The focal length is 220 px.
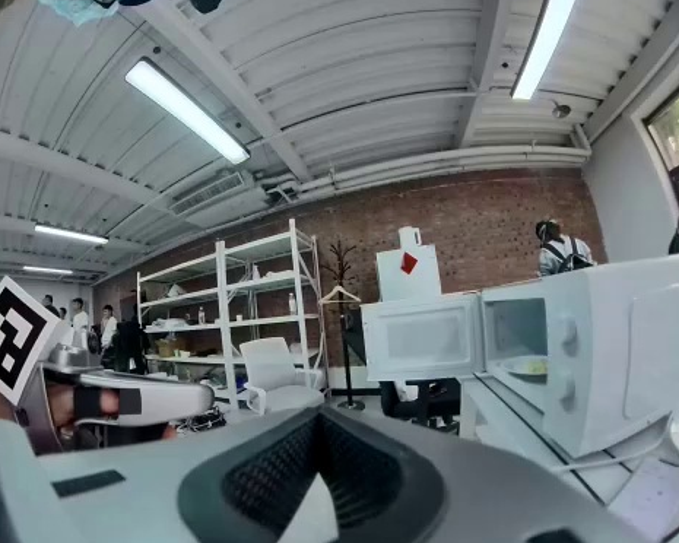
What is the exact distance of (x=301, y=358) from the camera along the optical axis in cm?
181.8

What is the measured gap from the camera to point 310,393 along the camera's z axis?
1.400 meters

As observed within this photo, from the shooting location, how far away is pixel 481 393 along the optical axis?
0.441 meters

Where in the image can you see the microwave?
(603, 346)

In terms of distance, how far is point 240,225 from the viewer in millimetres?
2800

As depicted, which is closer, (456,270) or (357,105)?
(357,105)

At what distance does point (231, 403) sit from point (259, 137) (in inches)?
102.00

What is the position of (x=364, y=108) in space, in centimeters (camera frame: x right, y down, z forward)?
(22.0, -135.4, 168.0)

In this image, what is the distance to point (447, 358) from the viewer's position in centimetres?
55.7

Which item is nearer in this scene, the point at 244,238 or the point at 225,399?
the point at 225,399

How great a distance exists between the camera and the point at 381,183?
2.321m

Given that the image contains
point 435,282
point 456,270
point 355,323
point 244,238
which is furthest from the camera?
point 244,238

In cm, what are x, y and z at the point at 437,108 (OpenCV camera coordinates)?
(89.1, -148.7, 176.1)

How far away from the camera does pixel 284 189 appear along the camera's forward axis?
2313 mm

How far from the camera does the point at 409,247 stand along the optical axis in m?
1.771

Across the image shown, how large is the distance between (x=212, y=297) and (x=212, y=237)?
97.4 cm

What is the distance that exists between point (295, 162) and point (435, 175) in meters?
1.505

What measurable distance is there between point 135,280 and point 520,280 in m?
5.735
